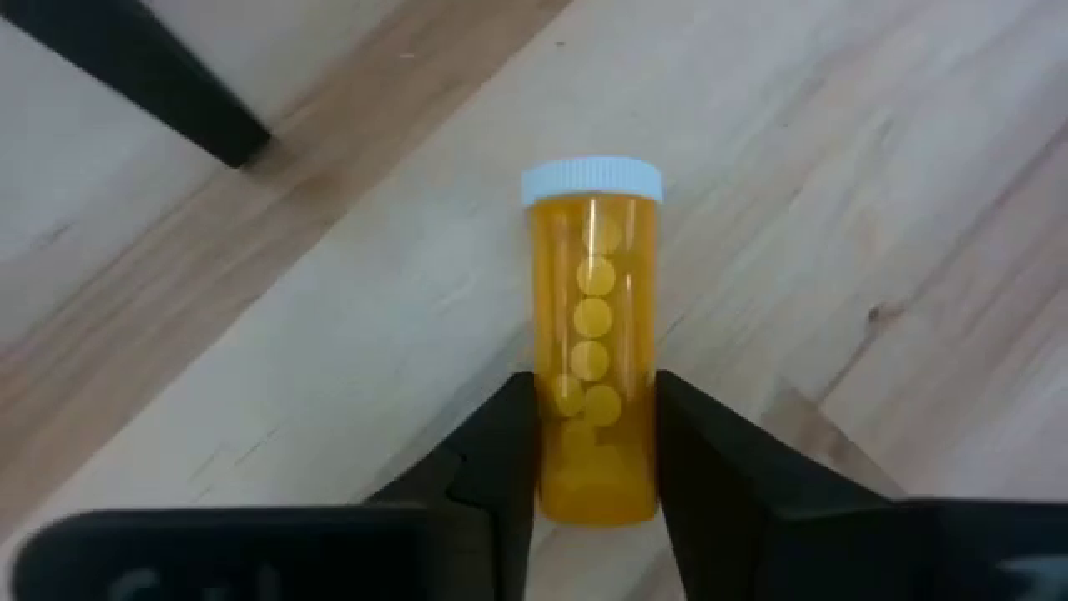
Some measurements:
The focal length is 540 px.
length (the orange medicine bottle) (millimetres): 62
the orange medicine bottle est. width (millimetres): 21
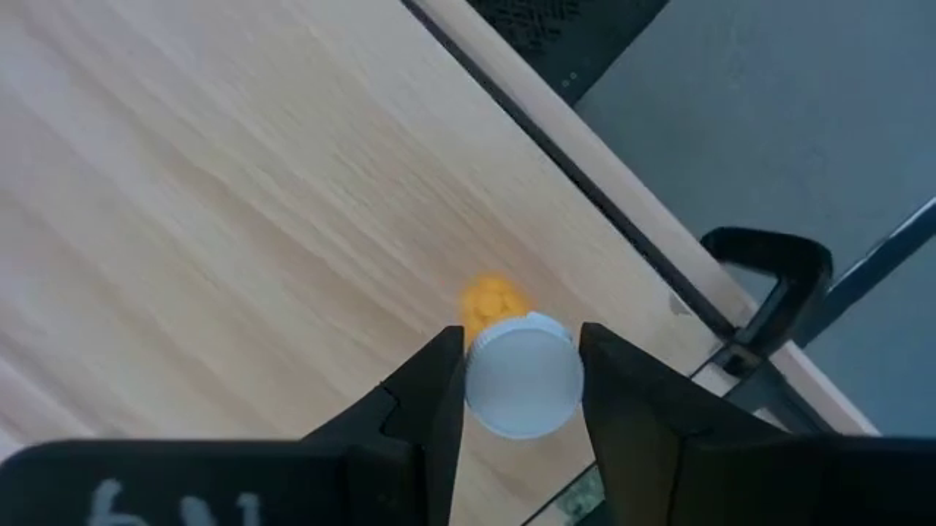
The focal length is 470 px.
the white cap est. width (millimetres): 25
